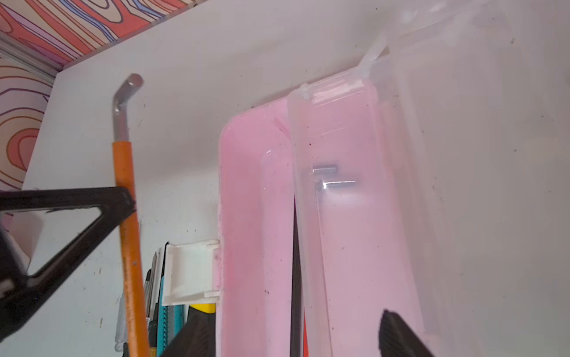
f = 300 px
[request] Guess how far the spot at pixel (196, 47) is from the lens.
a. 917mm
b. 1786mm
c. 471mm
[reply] c. 471mm
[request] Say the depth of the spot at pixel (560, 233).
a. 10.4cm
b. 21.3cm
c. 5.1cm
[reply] b. 21.3cm
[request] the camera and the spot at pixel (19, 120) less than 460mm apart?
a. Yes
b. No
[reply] b. No
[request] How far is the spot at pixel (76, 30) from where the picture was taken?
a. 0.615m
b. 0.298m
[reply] a. 0.615m
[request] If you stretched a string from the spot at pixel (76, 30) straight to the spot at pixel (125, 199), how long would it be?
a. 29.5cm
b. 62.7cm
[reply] b. 62.7cm
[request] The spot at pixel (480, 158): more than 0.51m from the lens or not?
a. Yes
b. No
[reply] b. No
